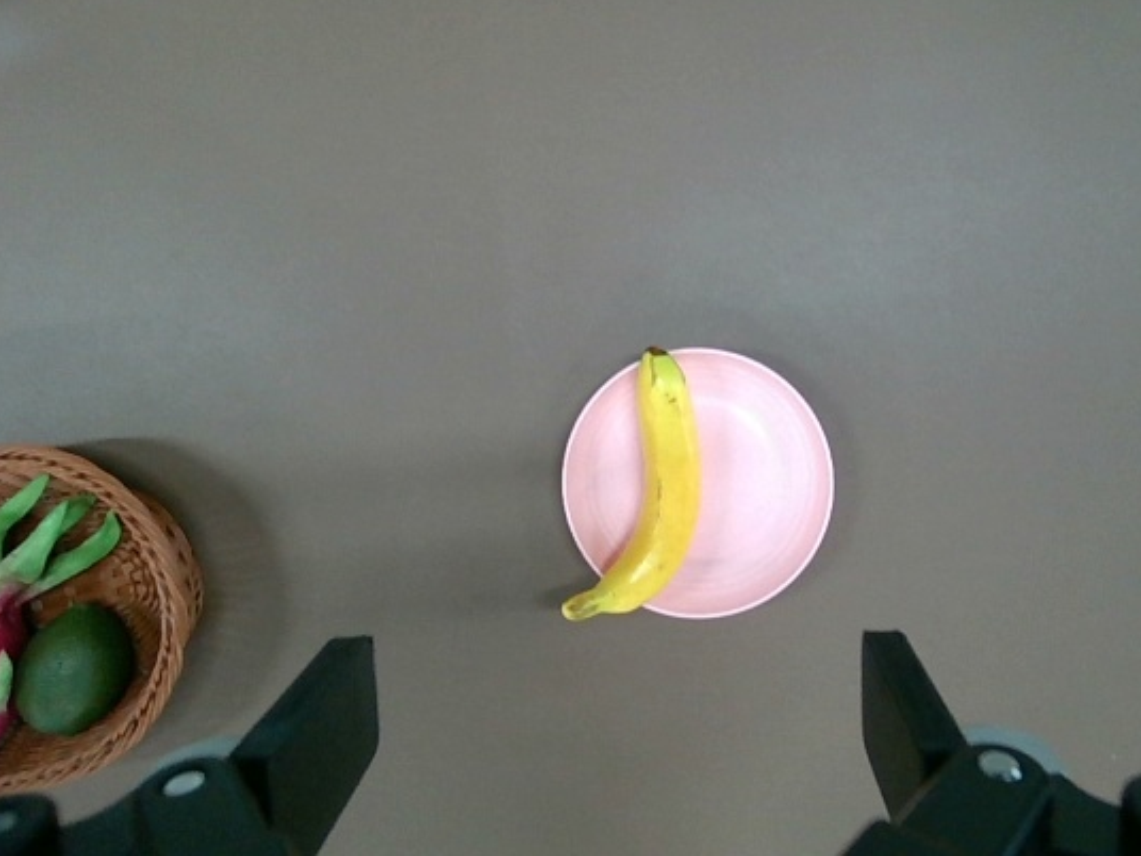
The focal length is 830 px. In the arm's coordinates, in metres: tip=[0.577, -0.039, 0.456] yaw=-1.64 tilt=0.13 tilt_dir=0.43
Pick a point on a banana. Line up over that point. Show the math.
Banana: at (652, 558)
Where the gripper would land: (690, 431)
Offset right in the image ≈ -0.027 m
Offset up in the image ≈ -0.088 m
Image right, in the arm's axes = (cos(yaw), sin(yaw)) = (cos(-1.64), sin(-1.64)) = (-0.069, -0.998)
Image up, in the arm's axes = (-sin(yaw), cos(yaw)) = (0.998, -0.069)
Move = offset right × image right + offset up × image up = -0.027 × (-0.069, -0.998) + (-0.088) × (0.998, -0.069) = (-0.086, 0.033) m
New position = tip + move = (0.577, -0.039) + (-0.086, 0.033) = (0.491, -0.006) m
Distance to move = √((-0.086)² + 0.033²) = 0.092 m
Lined up already (within 0.02 m)? 0.092 ≥ 0.02, so no
